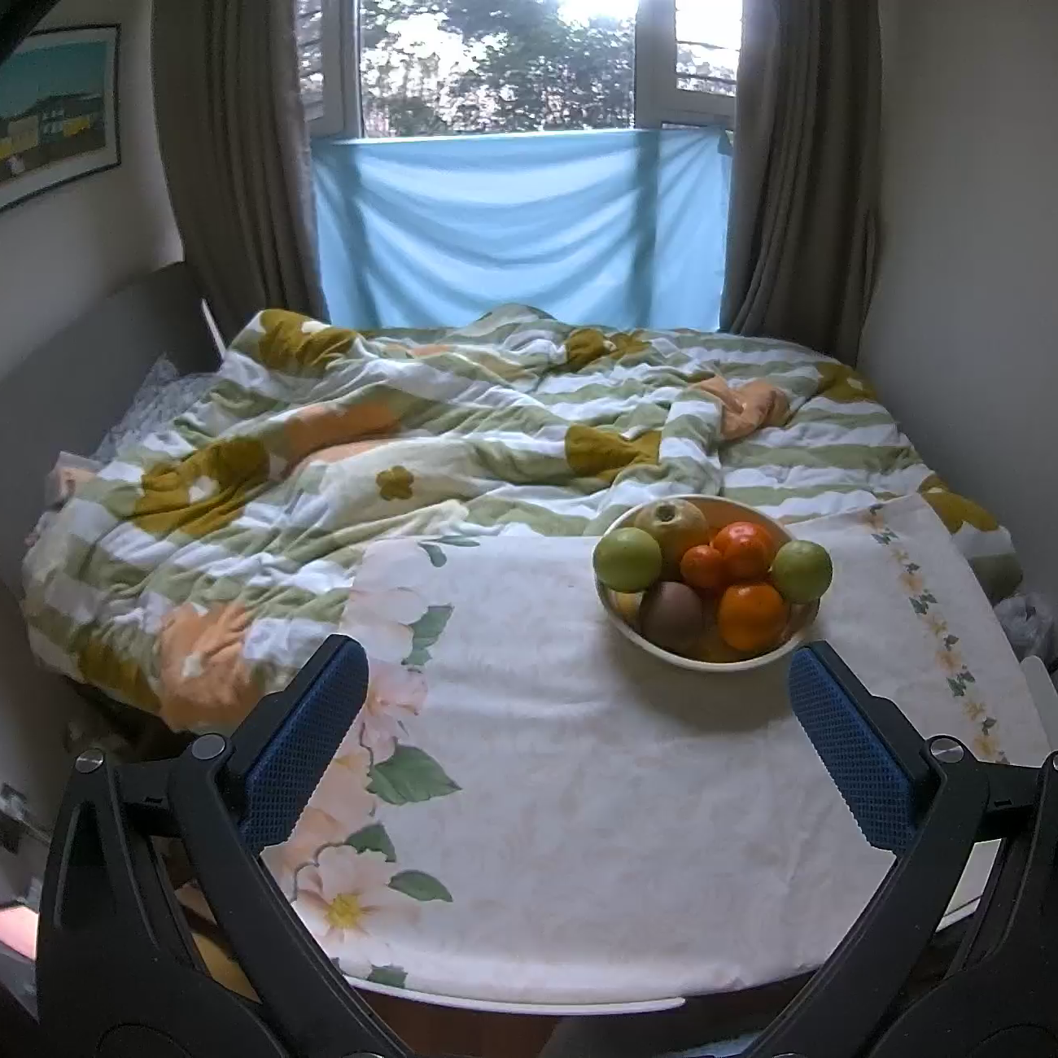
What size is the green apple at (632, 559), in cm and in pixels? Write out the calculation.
Real size ≈ 5.5 cm
Edge pixels: (592, 559), (662, 559)
Size in pixels = 662 - 592 = 70 px
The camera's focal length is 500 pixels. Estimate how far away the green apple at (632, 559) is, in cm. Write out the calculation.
Depth = focal length * real size / size in pixels = 500 * 5.5 / 70 = 39.3 cm
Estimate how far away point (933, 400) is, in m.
1.02
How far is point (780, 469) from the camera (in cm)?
91.5
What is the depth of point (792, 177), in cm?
111.1
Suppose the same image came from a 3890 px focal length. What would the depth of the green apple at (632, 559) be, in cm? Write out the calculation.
Depth = focal length * real size / size in pixels = 3890 * 5.5 / 70 = 305.6 cm
